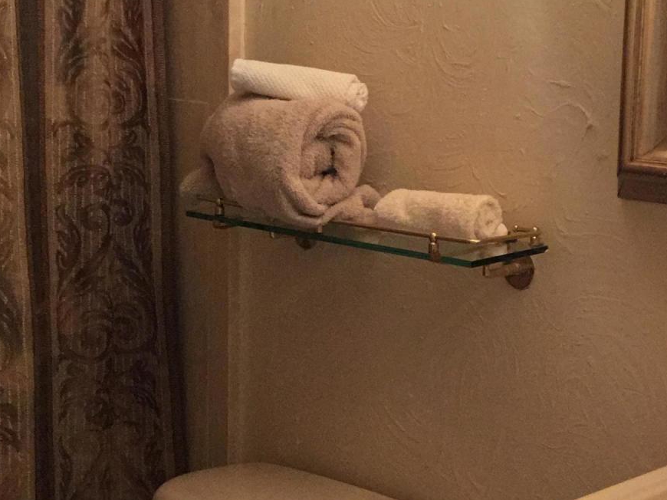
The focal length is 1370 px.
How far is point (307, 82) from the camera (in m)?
1.807
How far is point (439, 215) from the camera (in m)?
1.665
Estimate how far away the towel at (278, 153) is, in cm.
186.5
